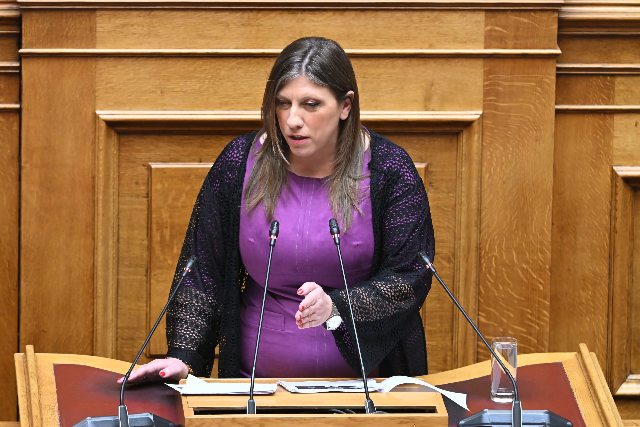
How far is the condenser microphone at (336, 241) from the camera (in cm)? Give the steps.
Opposite edges: (333, 218), (371, 413)
True size across the line of sight ≈ 40.6 cm
Size in the image = sqrt((371 - 333)^2 + (413 - 218)^2) = 199 px
Focal length ≈ 6740 px
Depth = focal length * true size / size in the image = 6740 * 40.6 / 199 = 1375.1 cm
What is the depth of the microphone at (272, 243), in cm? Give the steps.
Opposite edges: (275, 219), (250, 414)
True size across the line of sight ≈ 40.2 cm
Size in the image = sqrt((275 - 250)^2 + (414 - 219)^2) = 197 px
Depth = focal length * true size / size in the image = 6740 * 40.2 / 197 = 1375.4 cm
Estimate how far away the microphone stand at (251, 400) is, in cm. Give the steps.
Opposite edges: (276, 220), (250, 414)
True size across the line of sight ≈ 40.1 cm
Size in the image = sqrt((276 - 250)^2 + (414 - 220)^2) = 196 px
Depth = focal length * true size / size in the image = 6740 * 40.1 / 196 = 1378.9 cm
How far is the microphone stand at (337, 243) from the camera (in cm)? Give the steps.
Opposite edges: (332, 218), (372, 414)
True size across the line of sight ≈ 40.9 cm
Size in the image = sqrt((372 - 332)^2 + (414 - 218)^2) = 200 px
Depth = focal length * true size / size in the image = 6740 * 40.9 / 200 = 1378.3 cm
